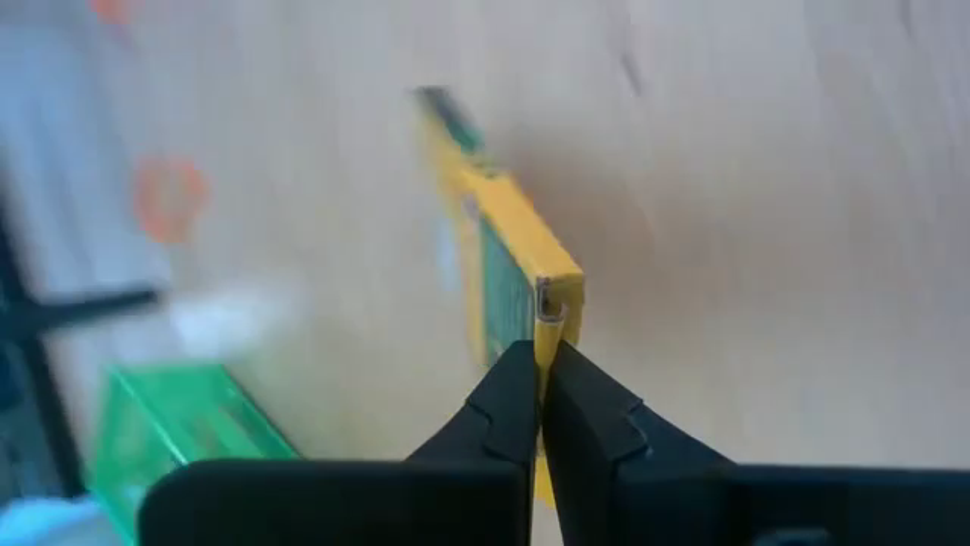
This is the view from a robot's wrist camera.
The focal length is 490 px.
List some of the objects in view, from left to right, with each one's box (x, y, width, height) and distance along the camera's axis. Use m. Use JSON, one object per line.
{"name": "black metal stand", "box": [0, 208, 158, 296], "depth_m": 0.450}
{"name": "green plastic basket", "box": [89, 362, 210, 182], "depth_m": 0.254}
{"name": "orange ring", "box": [135, 159, 73, 85], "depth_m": 0.314}

